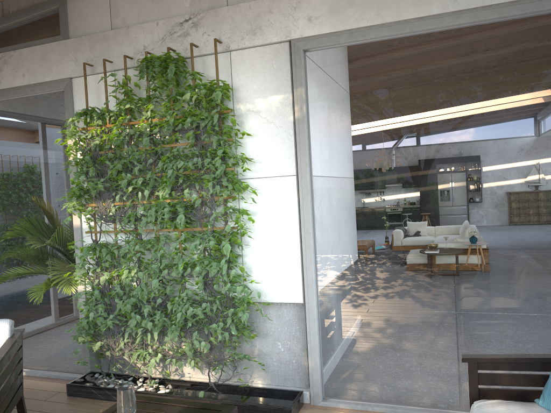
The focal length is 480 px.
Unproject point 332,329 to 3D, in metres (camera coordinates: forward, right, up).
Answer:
(3.45, 0.41, -0.89)

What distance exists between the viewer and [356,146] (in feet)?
10.9

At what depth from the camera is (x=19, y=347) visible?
346cm

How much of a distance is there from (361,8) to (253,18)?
79 centimetres

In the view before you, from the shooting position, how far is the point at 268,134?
11.6 ft

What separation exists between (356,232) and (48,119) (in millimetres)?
2913

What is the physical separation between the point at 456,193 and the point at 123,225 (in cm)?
247

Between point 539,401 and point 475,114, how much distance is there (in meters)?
1.71

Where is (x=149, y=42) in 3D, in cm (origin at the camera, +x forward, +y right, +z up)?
(380, -100, 130)

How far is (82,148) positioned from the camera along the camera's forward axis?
3.92 m

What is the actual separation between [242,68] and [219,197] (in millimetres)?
984

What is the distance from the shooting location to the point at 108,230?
387cm

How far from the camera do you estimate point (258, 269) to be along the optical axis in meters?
3.61

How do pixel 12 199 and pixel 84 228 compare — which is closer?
pixel 84 228

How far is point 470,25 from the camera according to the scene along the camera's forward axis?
3048 millimetres

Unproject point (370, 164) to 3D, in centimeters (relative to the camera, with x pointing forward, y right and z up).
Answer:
(331, 66, 29)

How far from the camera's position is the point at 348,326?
3411 mm

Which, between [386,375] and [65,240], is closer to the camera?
[386,375]

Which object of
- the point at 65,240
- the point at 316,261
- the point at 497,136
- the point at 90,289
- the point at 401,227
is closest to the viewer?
the point at 497,136

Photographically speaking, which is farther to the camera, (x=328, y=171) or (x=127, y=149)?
(x=127, y=149)

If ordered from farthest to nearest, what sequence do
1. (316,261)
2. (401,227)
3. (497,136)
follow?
(316,261)
(401,227)
(497,136)

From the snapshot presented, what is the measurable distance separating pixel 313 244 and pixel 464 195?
107cm

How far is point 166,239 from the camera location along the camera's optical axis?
3.71m
